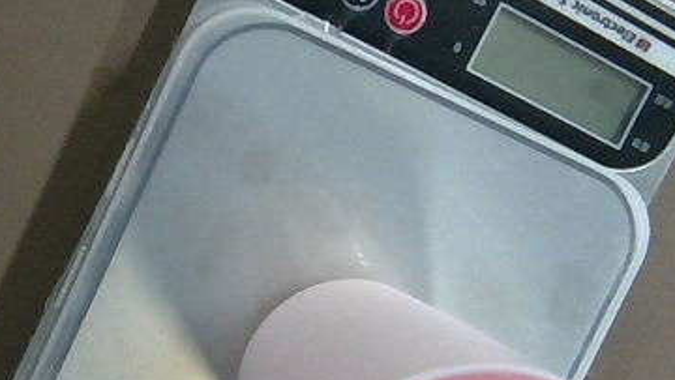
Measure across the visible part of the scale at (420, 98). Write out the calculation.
Real span ≈ 14.7 cm
Edges: (134, 136), (592, 361)
Span in pixels = √((592 − 134)² + (361 − 136)²) = 510 px
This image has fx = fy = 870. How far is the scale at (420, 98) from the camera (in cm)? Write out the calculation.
Distance = focal length × real span ÷ span in pixels = 870 × 14.7 ÷ 510 = 25.1 cm
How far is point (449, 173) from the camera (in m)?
0.236
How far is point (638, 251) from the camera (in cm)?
24.7
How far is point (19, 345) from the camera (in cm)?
25.9
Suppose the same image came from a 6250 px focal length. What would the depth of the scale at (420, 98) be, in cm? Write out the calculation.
Distance = focal length × real span ÷ span in pixels = 6250 × 14.7 ÷ 510 = 180.1 cm
